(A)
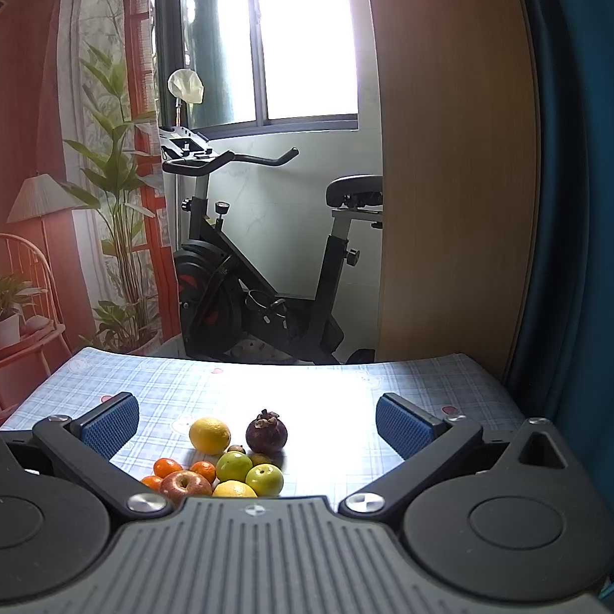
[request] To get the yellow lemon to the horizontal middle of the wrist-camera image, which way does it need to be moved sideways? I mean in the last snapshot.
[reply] right
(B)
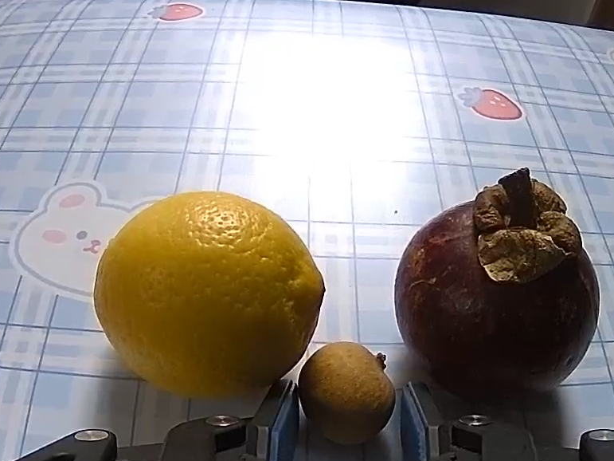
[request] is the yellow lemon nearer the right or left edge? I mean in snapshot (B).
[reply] left
